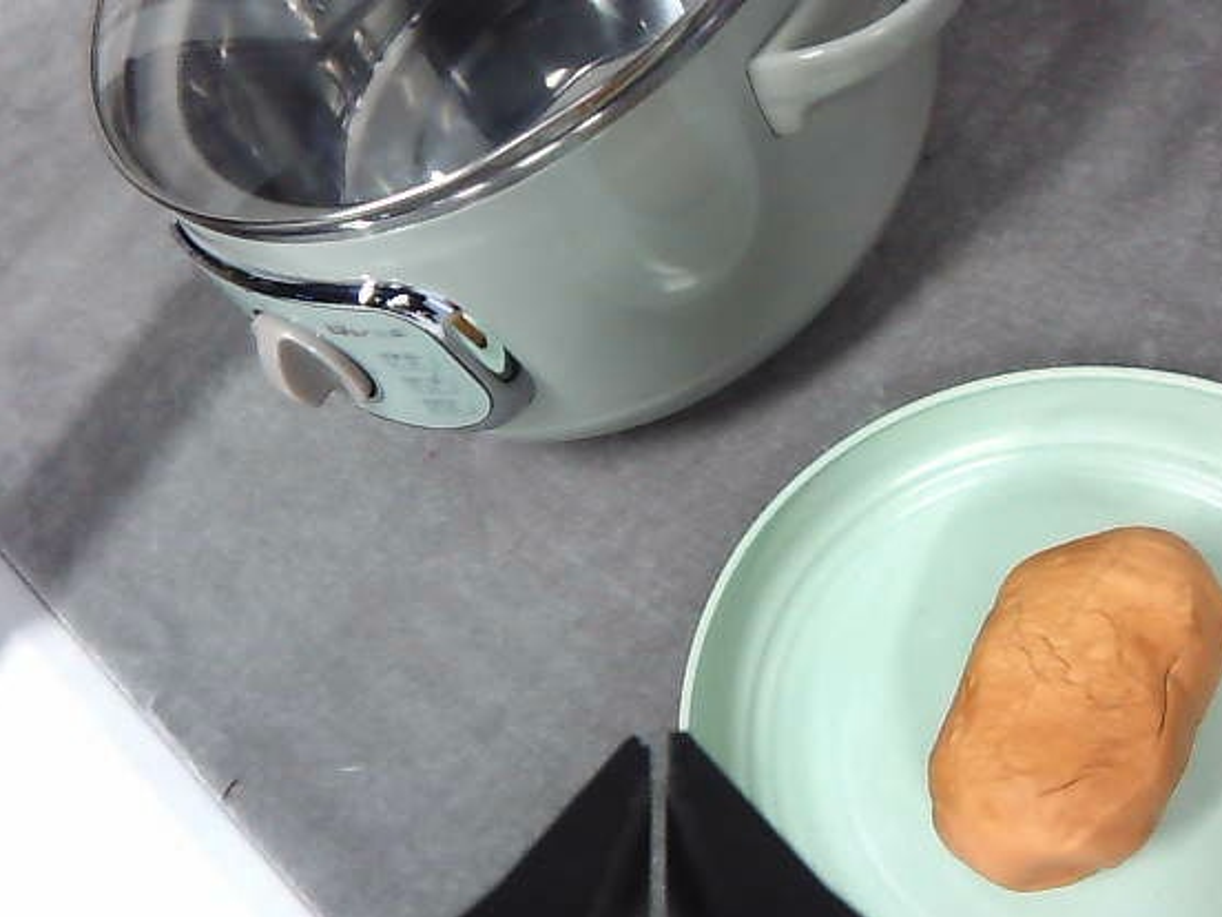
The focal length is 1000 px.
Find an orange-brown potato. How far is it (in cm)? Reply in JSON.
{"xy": [1081, 705], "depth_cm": 21.7}
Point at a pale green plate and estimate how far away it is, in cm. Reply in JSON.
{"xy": [857, 623], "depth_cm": 29.6}
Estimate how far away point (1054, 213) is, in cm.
32.7
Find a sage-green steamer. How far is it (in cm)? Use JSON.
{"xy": [594, 289], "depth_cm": 26.5}
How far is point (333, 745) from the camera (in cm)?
35.4
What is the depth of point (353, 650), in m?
0.37
